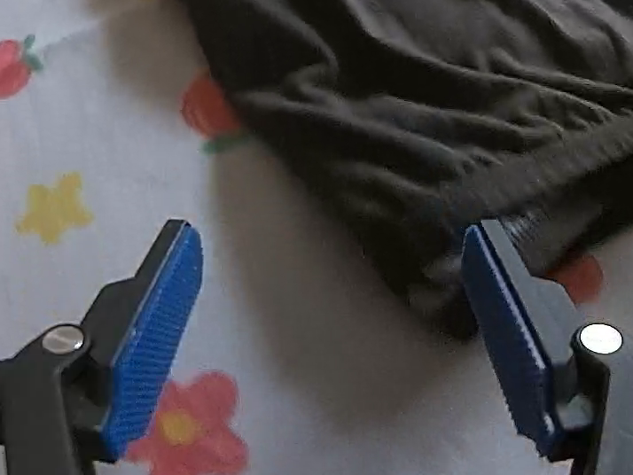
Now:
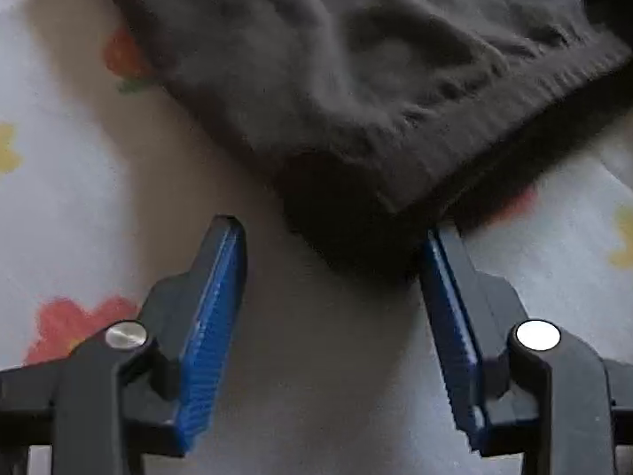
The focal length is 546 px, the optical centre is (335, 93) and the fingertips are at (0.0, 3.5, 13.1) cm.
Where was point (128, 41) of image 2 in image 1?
[207, 81]
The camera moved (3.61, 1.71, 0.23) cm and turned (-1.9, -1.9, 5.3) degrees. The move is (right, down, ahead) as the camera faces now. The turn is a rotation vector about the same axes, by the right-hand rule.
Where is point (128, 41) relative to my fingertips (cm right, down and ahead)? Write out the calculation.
Match in image 1: (207, 81)
Lens distortion: too large to triangulate
Depth: about 18.7 cm
Right of the camera: about -7.5 cm
Down from the camera: about -1.9 cm
From the fingertips = (right, down, depth) - fingertips = (-7.5, -1.9, 18.7) - (0.0, 3.5, 13.1) = (-7.5, -5.4, 5.6) cm
Between the fingers? no
